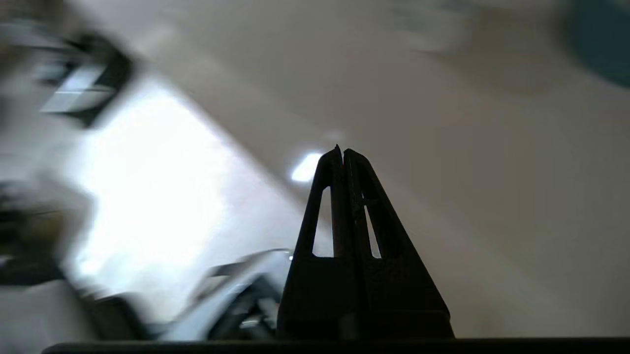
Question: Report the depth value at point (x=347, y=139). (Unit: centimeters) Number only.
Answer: 27.9

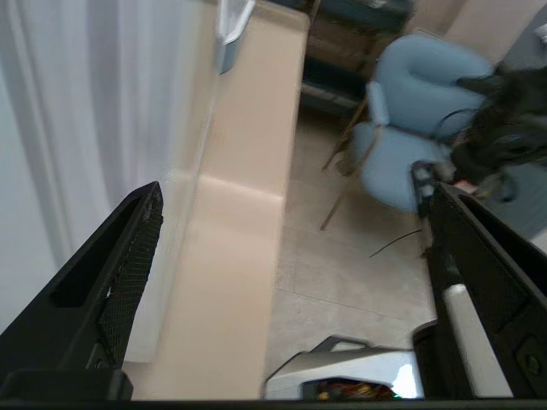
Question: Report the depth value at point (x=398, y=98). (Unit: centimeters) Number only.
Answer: 158.1

